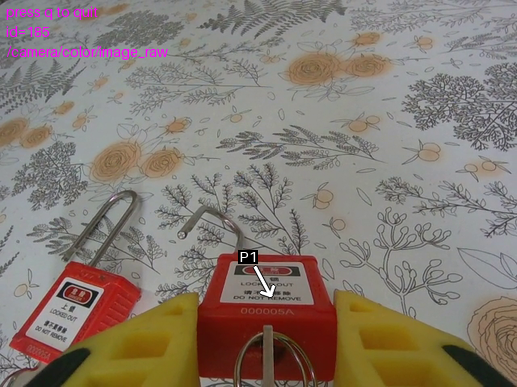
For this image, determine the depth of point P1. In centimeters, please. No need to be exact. Its depth is about 9 cm.
